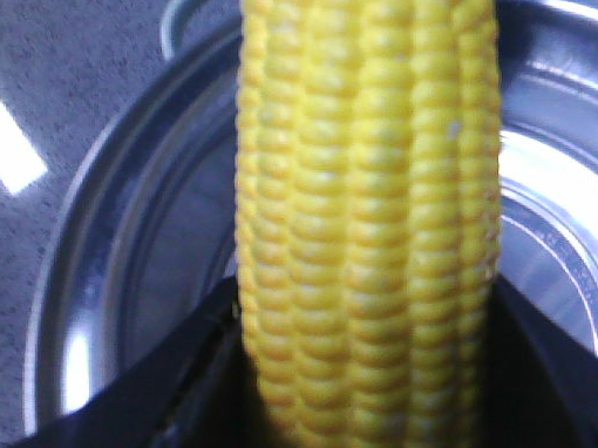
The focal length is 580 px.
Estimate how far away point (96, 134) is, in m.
0.336
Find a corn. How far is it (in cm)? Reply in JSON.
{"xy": [367, 178], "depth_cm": 8.4}
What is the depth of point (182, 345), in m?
0.086
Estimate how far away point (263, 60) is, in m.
0.090
